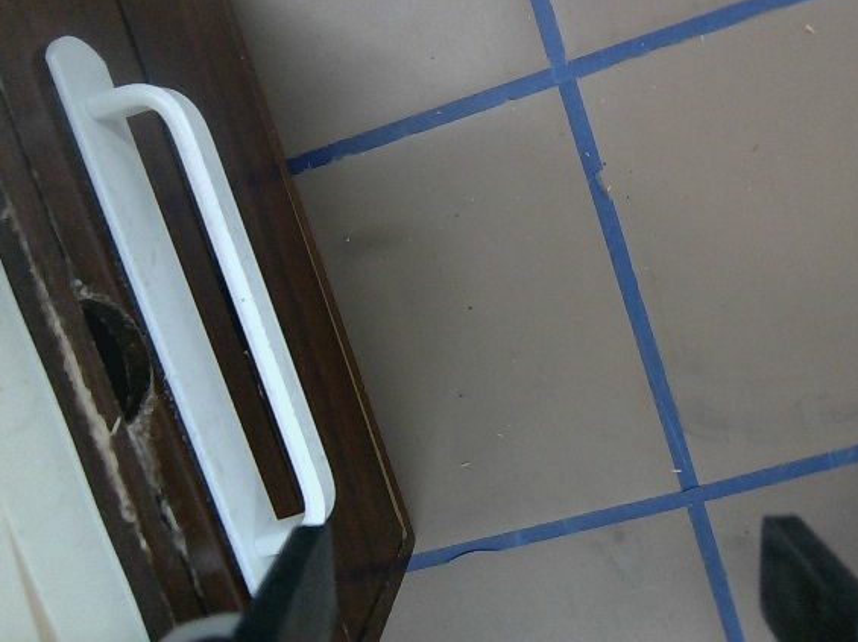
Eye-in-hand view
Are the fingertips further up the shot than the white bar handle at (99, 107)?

No.

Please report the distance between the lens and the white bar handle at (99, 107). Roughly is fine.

22 cm.

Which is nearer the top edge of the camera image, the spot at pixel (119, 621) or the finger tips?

The finger tips.

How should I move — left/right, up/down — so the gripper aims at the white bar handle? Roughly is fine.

14 cm left, 11 cm up.

